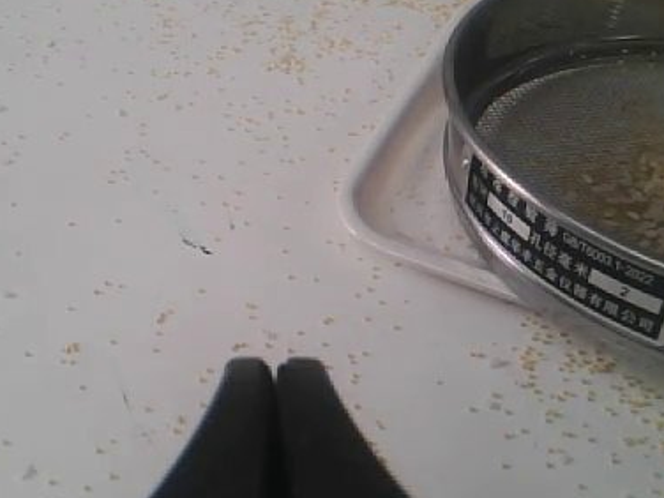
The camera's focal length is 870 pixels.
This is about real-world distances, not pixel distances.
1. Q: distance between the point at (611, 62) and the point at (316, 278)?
0.174 m
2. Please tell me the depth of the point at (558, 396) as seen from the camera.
0.284 m
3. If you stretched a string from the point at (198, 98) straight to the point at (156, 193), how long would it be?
0.066 m
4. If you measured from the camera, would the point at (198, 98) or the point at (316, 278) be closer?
The point at (316, 278)
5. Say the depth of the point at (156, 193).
0.346 m
